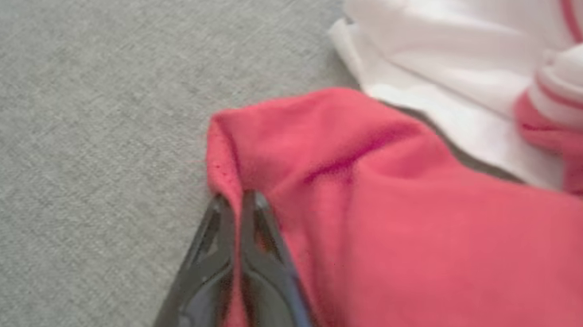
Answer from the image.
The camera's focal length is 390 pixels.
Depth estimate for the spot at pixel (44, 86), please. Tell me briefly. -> About 11.8 cm from the camera.
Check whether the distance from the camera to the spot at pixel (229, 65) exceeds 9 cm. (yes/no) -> Yes.
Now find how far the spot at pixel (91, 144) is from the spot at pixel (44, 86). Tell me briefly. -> Estimated: 3.1 cm.
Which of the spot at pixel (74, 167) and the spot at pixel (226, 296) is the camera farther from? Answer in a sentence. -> The spot at pixel (74, 167) is further away.
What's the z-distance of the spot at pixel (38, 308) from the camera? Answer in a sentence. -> The spot at pixel (38, 308) sits about 8.4 cm away.
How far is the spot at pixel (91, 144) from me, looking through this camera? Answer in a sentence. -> It's 10.8 cm away.
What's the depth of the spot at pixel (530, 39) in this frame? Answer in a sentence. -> The spot at pixel (530, 39) sits about 13.0 cm away.
